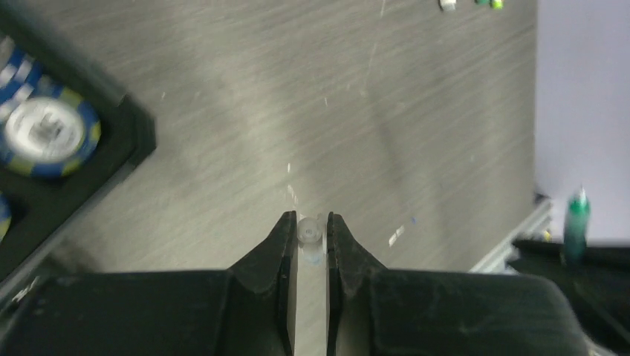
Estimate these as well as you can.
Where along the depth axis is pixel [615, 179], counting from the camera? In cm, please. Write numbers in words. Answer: forty-four centimetres
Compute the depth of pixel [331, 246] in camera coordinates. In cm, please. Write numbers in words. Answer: ten centimetres
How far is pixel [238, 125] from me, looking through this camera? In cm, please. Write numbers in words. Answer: twenty-four centimetres
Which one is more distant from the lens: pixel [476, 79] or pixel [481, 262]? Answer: pixel [481, 262]
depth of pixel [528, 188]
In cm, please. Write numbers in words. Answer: fifty centimetres
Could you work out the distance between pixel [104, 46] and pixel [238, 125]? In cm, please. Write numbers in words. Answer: nine centimetres
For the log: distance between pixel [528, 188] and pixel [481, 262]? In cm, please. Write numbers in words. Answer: fourteen centimetres
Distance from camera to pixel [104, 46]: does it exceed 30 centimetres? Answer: no
